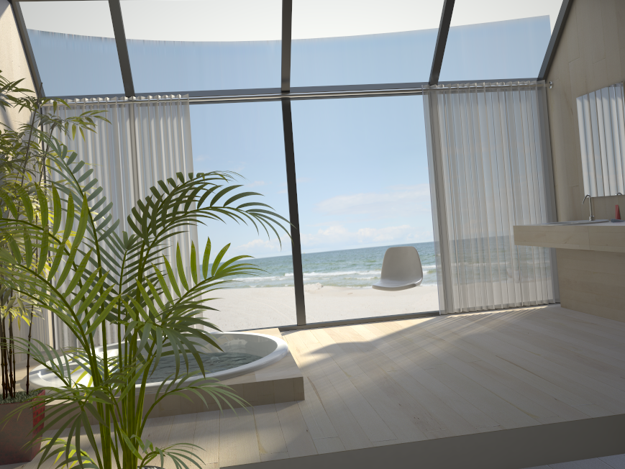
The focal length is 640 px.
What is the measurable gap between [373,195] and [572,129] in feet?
34.3

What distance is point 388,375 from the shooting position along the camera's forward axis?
3.86 metres

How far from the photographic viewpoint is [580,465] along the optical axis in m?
2.78

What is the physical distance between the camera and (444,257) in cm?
577

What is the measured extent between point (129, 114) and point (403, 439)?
3761 millimetres

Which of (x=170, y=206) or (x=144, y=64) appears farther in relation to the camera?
(x=144, y=64)

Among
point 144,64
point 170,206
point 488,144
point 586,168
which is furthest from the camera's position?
point 144,64

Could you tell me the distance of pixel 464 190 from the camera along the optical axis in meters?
5.73

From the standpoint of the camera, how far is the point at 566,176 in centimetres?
574

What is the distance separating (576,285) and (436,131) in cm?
181

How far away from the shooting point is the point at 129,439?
72.8 inches

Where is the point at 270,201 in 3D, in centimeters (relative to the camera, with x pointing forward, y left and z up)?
(1590, 106, 84)

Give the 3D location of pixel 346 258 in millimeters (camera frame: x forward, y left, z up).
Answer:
(16044, -851, -599)

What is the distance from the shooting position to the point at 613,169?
499 centimetres

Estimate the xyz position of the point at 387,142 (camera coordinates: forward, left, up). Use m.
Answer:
(15.93, -1.89, 2.32)

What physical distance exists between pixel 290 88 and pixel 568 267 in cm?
294

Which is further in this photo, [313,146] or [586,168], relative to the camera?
[313,146]

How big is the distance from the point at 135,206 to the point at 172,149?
568 mm

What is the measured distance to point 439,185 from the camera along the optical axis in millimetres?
5748

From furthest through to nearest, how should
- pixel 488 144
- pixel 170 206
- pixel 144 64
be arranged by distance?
pixel 144 64 → pixel 488 144 → pixel 170 206

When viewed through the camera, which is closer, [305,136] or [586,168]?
[586,168]

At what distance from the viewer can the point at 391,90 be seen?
5.62m

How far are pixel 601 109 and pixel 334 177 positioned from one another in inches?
436
